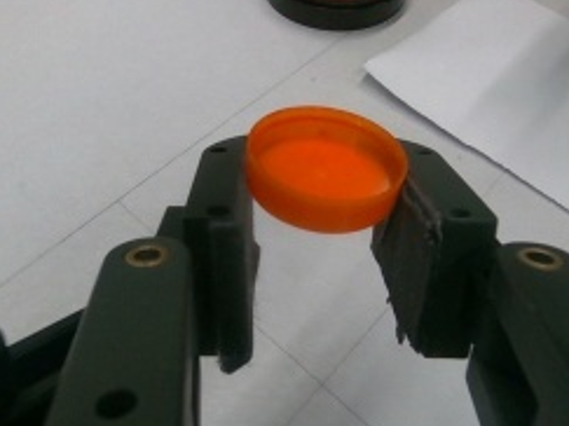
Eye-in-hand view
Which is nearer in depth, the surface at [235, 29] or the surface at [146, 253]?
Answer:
The closer one is the surface at [146, 253].
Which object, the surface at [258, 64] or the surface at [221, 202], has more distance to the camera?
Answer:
Farther: the surface at [258, 64]
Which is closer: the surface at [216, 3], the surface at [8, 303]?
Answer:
Looks like the surface at [8, 303].
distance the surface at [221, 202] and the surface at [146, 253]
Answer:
roughly 1.5 cm
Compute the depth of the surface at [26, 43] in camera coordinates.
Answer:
The depth is 22.2 cm.
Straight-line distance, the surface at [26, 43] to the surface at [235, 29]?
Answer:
Roughly 9.1 cm in a straight line.
